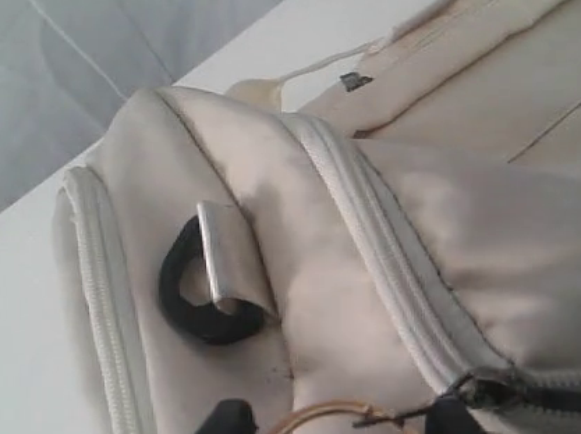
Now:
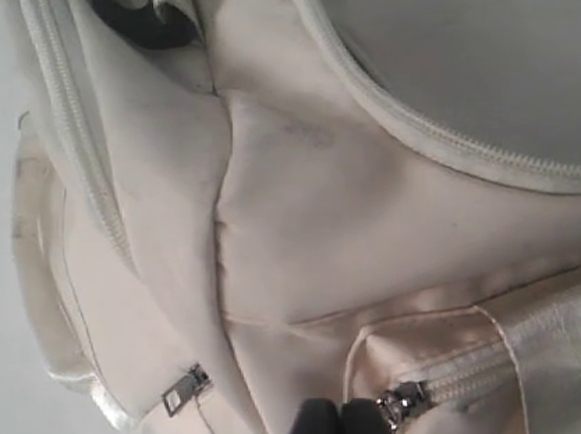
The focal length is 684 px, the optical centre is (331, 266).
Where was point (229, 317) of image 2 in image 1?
out of view
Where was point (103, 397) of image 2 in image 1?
out of view
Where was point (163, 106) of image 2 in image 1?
hidden
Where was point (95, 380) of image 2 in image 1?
out of view
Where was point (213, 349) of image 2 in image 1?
out of view
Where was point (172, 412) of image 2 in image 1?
out of view
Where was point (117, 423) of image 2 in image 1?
out of view
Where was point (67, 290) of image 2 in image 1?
out of view
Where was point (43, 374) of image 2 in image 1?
out of view
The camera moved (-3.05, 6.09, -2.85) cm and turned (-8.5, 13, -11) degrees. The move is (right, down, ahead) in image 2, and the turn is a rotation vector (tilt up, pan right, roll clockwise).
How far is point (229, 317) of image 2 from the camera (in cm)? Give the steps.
Match in image 1: out of view, so can't triangulate
Depth by eye ≈ 19.4 cm
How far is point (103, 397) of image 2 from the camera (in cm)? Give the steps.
Match in image 1: out of view, so can't triangulate
Depth by eye ≈ 33.3 cm
